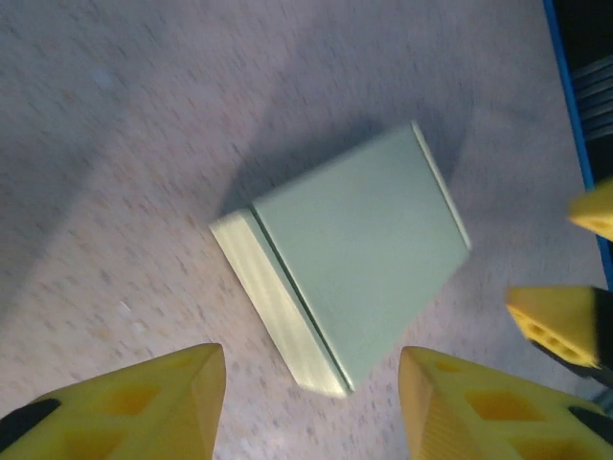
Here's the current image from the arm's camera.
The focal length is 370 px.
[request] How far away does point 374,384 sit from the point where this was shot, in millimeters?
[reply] 244 millimeters
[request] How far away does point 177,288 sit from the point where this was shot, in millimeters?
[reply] 182 millimeters
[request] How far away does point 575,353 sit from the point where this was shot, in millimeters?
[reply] 242 millimeters
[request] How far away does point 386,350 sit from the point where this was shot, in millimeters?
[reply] 194 millimeters
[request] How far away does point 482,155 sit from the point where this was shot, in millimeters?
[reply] 386 millimeters
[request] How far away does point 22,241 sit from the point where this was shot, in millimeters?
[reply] 149 millimeters
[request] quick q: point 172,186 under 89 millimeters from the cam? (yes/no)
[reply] no
